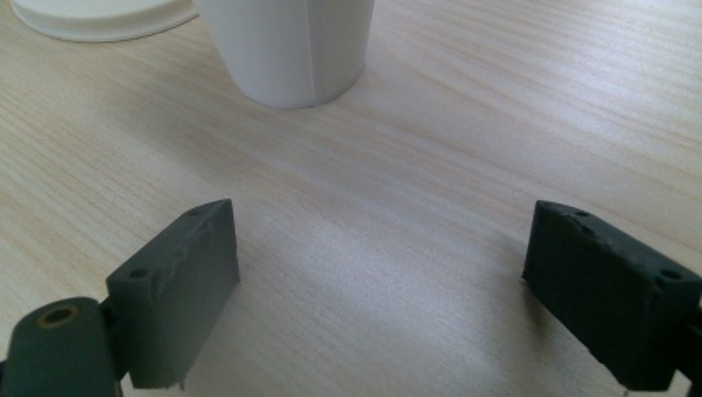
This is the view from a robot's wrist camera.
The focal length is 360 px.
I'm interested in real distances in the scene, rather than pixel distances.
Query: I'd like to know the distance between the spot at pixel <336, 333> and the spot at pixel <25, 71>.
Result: They're about 0.183 meters apart.
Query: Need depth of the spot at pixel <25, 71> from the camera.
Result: Estimated at 0.163 meters.
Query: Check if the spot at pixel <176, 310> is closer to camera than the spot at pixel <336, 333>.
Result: yes
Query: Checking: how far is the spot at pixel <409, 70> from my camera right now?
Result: Somewhere near 0.160 meters.
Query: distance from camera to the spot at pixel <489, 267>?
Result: Looks like 0.112 meters.
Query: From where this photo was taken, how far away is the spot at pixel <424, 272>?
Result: Maybe 0.111 meters.
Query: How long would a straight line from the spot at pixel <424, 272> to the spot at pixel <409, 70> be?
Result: Somewhere around 0.094 meters.
